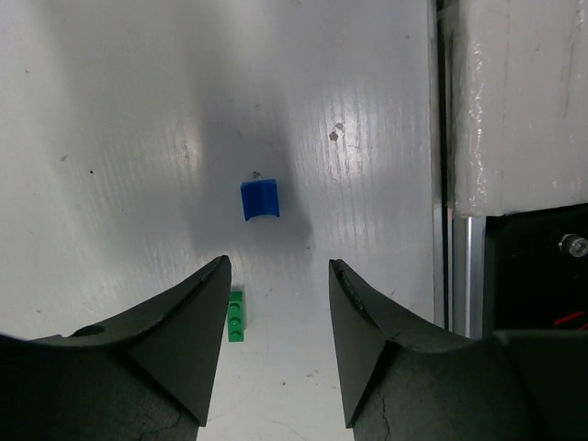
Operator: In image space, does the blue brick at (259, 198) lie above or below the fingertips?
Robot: In the picture, the blue brick at (259, 198) is above the fingertips.
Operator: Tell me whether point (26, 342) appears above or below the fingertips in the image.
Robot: In the image, point (26, 342) is below the fingertips.
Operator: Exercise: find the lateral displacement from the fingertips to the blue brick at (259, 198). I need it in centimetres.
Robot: That's 1.0cm to the left.
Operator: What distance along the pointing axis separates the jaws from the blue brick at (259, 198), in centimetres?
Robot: About 3.2cm along the axis.
